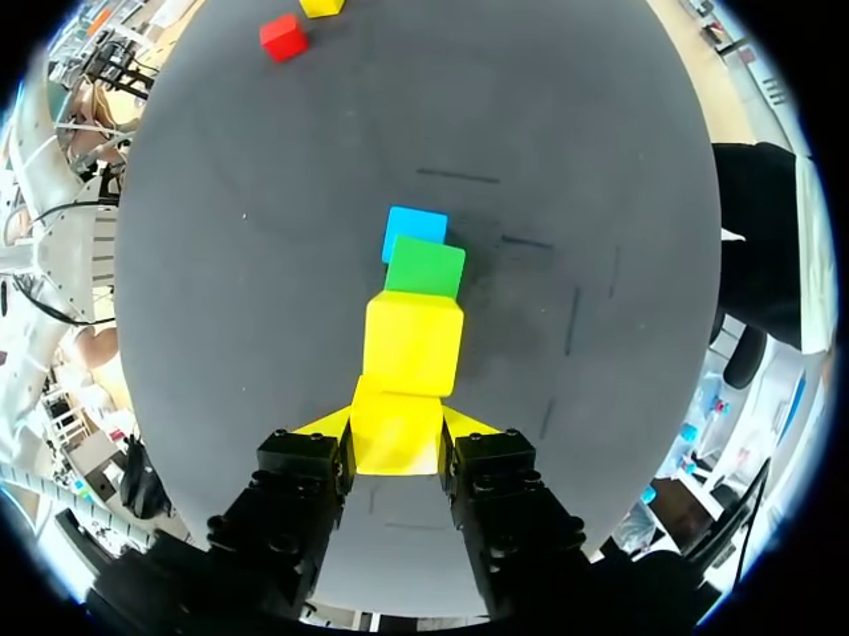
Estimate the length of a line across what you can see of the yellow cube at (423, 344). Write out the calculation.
Actual size ≈ 3.0 cm
Edges: (364, 338), (458, 348)
Size in the image = sqrt((458 - 364)^2 + (348 - 338)^2) = 95 px
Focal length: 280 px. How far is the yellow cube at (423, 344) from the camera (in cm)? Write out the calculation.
Depth = focal length * actual size / size in the image = 280 * 3.0 / 95 = 8.8 cm
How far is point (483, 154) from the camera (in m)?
0.156
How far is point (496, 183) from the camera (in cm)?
15.9
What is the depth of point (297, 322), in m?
0.183
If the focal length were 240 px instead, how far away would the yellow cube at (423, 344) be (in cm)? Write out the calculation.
Depth = focal length * actual size / size in the image = 240 * 3.0 / 95 = 7.6 cm
